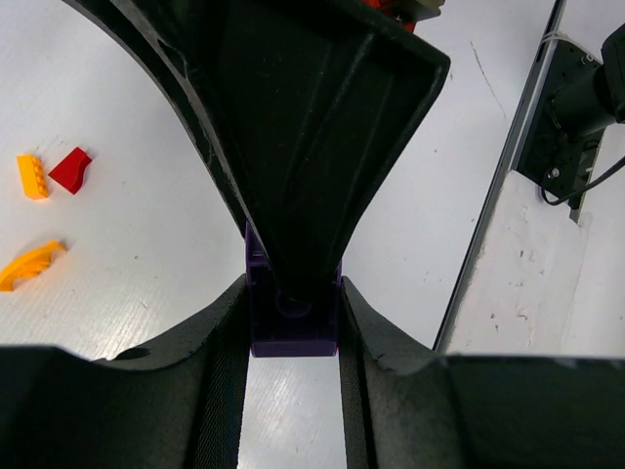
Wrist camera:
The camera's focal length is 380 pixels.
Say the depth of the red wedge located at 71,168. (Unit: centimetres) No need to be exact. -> roughly 30 cm
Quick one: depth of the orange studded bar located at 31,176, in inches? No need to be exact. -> roughly 11 in
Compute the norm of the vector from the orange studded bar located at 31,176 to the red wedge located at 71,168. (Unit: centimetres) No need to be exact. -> roughly 3 cm
